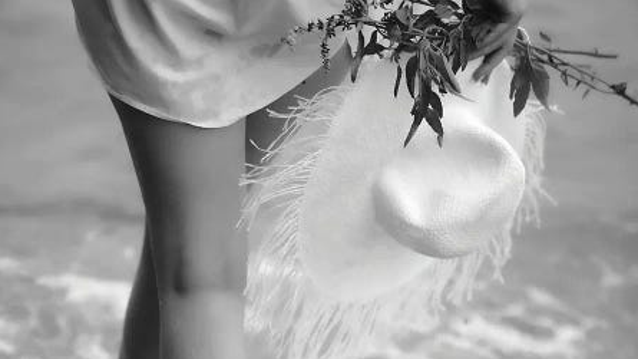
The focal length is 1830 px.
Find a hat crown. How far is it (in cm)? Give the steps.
Location: (449, 187)
Edge pixels: (386, 231), (509, 144)
Size in the image = sqrt((509 - 386)^2 + (231 - 144)^2) = 151 px
True size: about 18.1 cm
Depth = focal length * true size / size in the image = 1830 * 18.1 / 151 = 219.4 cm
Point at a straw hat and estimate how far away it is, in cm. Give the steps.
Location: (383, 213)
Edge pixels: (248, 325), (532, 104)
Size in the image = sqrt((532 - 248)^2 + (325 - 104)^2) = 360 px
True size: about 44.6 cm
Depth = focal length * true size / size in the image = 1830 * 44.6 / 360 = 226.7 cm
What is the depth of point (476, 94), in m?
2.250
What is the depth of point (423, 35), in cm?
209.3
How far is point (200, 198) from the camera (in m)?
2.143
